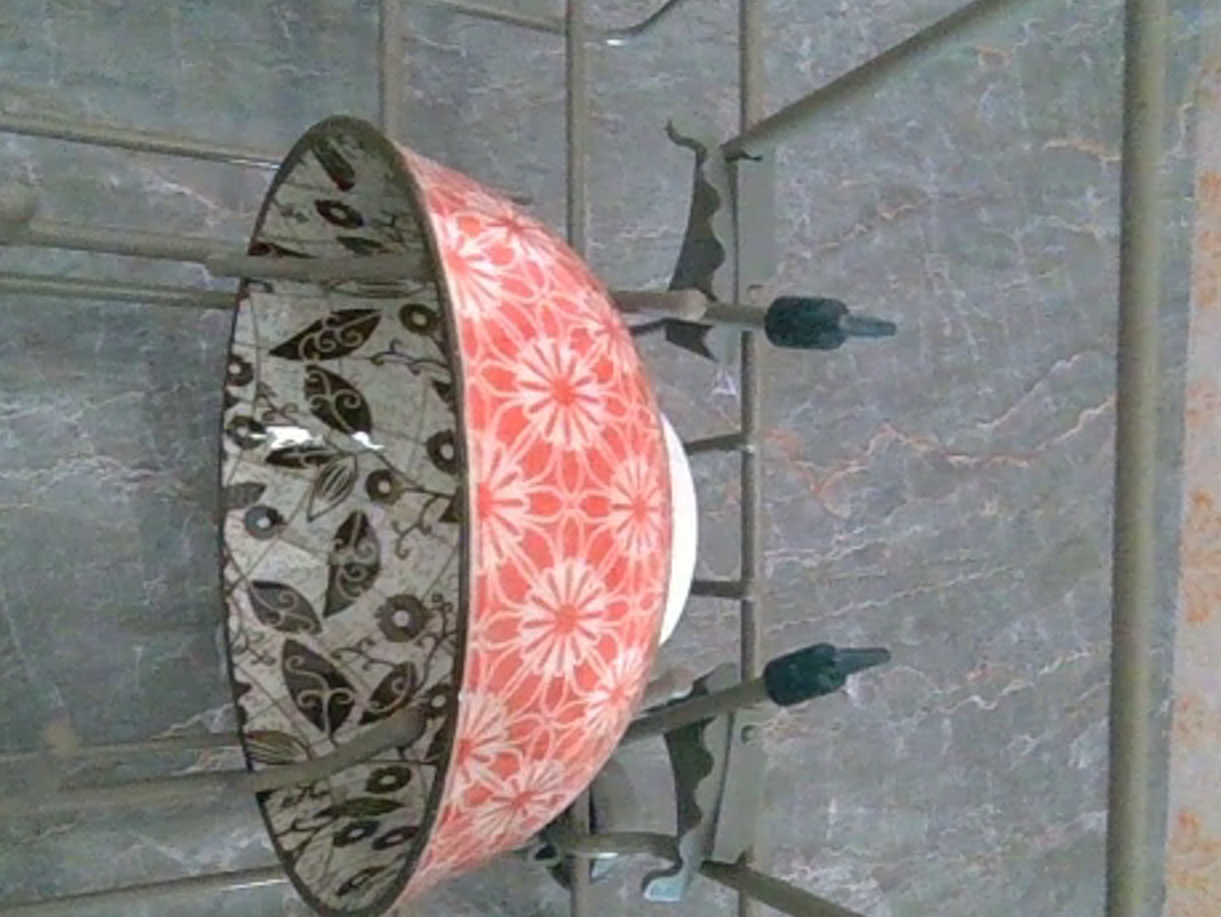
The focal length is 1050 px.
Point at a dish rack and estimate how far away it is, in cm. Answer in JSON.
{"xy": [715, 851], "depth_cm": 20.6}
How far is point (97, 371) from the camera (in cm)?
22.6
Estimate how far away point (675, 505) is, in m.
0.15
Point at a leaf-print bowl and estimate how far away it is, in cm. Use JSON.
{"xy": [502, 521], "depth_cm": 11.2}
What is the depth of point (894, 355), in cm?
33.2
